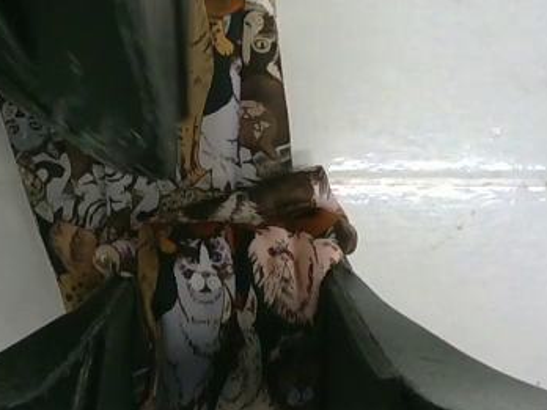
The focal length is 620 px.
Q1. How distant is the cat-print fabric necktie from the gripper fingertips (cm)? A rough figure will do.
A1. 3 centimeters

